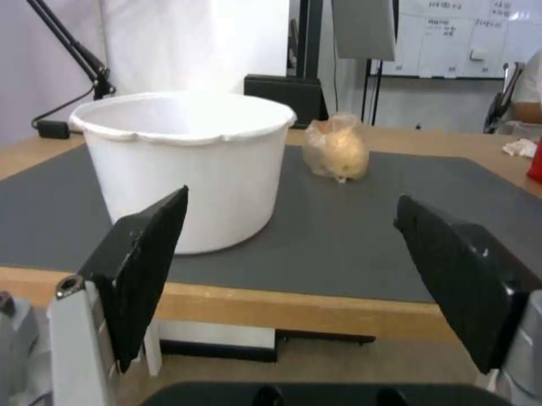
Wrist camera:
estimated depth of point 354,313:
24.3 cm
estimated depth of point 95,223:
31.9 cm
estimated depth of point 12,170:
42.0 cm
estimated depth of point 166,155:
22.8 cm
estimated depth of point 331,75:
301.0 cm
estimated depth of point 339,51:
208.2 cm
